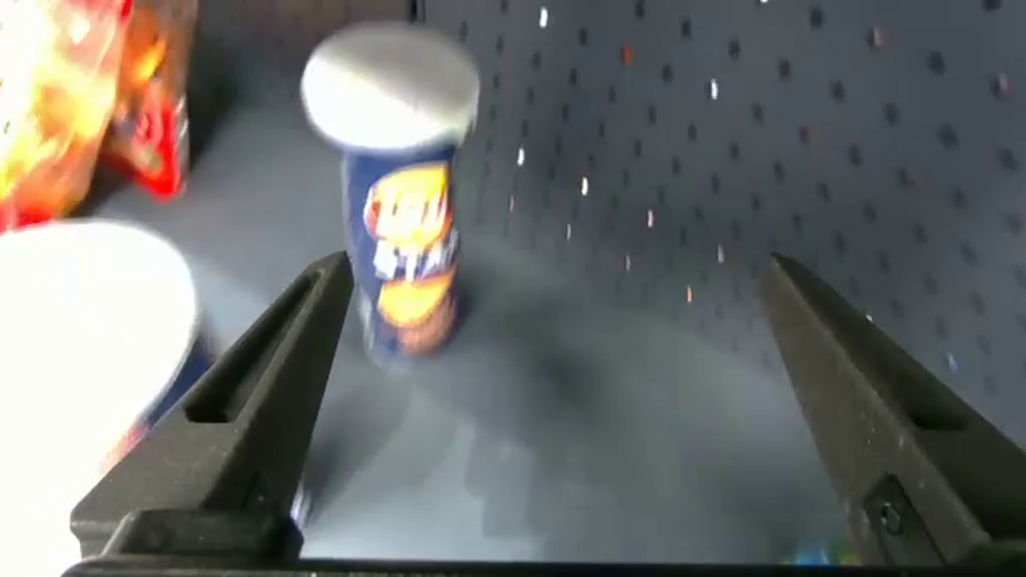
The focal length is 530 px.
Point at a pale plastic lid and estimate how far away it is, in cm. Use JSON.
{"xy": [390, 77], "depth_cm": 22.1}
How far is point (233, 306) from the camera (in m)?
0.38
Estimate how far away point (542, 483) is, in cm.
33.2
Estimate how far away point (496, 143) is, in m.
0.38
